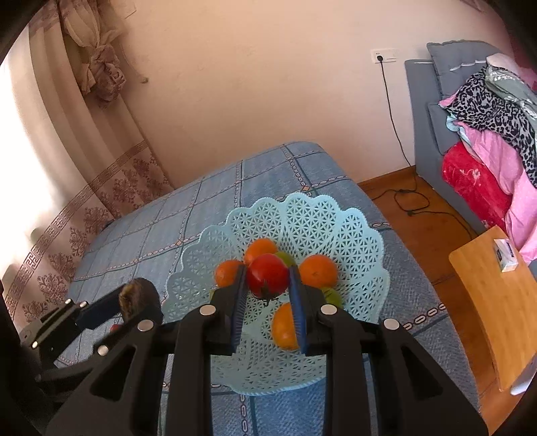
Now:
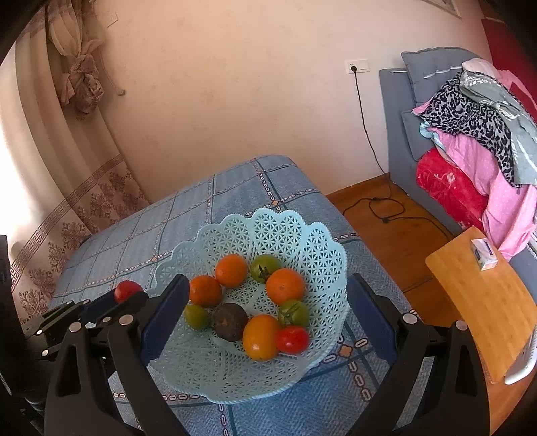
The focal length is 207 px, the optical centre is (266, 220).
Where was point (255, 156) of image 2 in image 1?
[283, 142]
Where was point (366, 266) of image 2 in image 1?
[398, 256]
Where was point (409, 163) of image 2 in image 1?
[436, 156]
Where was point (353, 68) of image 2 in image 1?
[379, 57]
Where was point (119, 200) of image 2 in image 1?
[143, 185]
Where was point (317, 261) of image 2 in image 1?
[351, 248]
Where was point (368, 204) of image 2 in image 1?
[393, 195]
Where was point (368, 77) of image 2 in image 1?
[394, 67]
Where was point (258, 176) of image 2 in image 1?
[287, 162]
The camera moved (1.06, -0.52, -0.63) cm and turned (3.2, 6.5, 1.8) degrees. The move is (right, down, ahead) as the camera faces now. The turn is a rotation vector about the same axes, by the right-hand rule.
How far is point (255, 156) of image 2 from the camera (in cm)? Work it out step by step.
In image 1: (283, 142)
Lens distortion: small
With the camera's turn undone = (283, 142) rotated by (-3.2, -6.5, -1.8) degrees = (257, 155)
Shift in x = 257 - 255 = 2 px, too small to triangulate
Estimated depth ≈ 117.3 cm
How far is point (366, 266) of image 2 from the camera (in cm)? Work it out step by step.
In image 1: (398, 256)
Lens distortion: too large to triangulate
Estimated depth ≈ 20.6 cm
